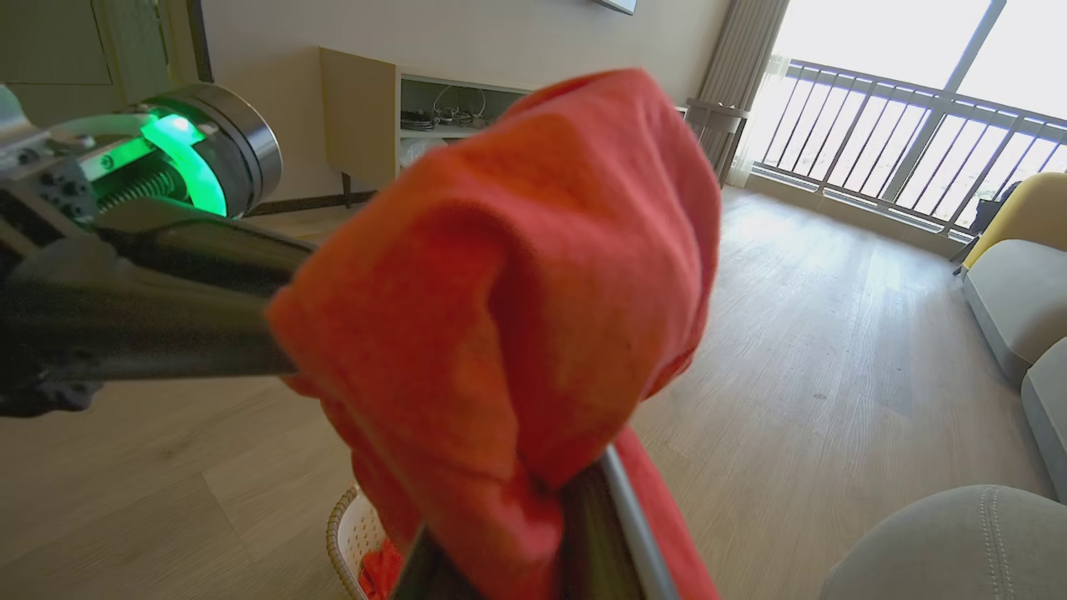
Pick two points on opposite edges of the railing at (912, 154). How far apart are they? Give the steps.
Real size ~ 81.3 cm
Opposite edges: (898, 215), (929, 87)
Size in the image = sqrt((929 - 898)**2 + (215 - 87)**2) = 132 px
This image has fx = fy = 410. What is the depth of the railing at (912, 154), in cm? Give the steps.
Depth = focal length * real size / size in the image = 410 * 81.3 / 132 = 252.5 cm
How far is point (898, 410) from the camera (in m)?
1.01
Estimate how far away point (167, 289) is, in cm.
7.8
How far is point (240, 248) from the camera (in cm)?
9.1
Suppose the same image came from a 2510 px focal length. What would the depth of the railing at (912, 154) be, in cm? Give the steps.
Depth = focal length * real size / size in the image = 2510 * 81.3 / 132 = 1545.9 cm
